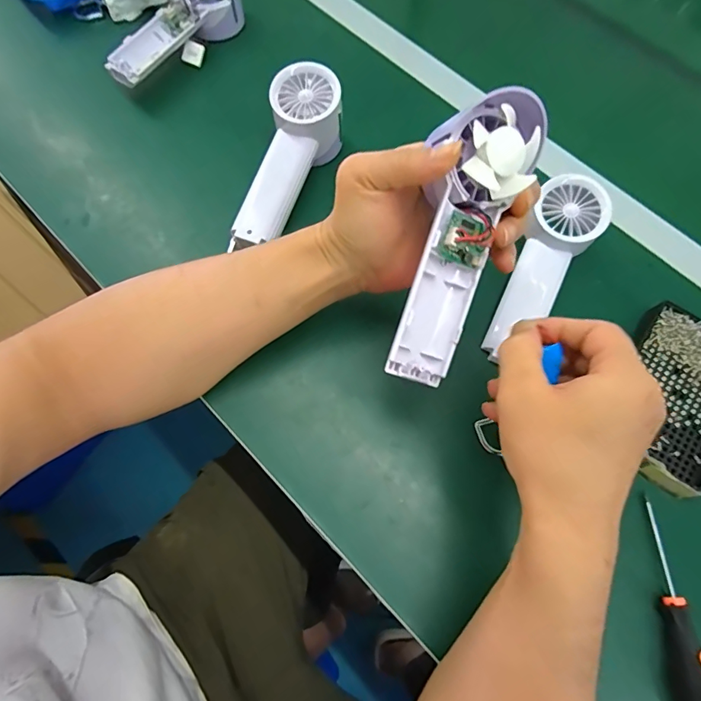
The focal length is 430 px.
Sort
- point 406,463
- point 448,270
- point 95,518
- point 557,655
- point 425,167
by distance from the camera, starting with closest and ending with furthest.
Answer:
point 557,655
point 425,167
point 448,270
point 406,463
point 95,518

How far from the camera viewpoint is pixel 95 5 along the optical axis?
0.529 m

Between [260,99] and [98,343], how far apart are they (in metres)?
0.305

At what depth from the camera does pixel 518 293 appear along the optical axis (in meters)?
0.386

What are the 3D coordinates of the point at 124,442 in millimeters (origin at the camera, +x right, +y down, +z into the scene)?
(-538, 220, 1015)

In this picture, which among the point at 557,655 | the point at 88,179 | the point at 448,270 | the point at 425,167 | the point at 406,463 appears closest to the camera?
the point at 557,655

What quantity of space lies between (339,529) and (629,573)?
8.92 inches

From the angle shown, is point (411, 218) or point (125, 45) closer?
point (411, 218)

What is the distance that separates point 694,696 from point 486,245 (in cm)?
32.6

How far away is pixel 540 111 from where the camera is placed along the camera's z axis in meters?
0.260

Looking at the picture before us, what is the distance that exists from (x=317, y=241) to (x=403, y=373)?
111mm

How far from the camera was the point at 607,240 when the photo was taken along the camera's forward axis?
1.349ft

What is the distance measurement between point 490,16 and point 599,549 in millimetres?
986

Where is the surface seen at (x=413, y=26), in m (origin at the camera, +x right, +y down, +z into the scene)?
(0.128, -0.654, 0.923)

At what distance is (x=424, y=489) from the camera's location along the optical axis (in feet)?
1.099

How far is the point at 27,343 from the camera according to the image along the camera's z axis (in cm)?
29.3

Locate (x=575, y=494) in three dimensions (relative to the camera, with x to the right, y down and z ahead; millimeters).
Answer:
(111, 72, 213)

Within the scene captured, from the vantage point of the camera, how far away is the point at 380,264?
0.312 metres

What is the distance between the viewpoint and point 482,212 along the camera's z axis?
282 mm

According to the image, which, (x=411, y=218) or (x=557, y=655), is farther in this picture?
(x=411, y=218)

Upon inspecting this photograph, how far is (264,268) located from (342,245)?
0.058m

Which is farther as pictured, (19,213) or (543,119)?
(19,213)

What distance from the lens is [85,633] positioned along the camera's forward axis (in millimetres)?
323
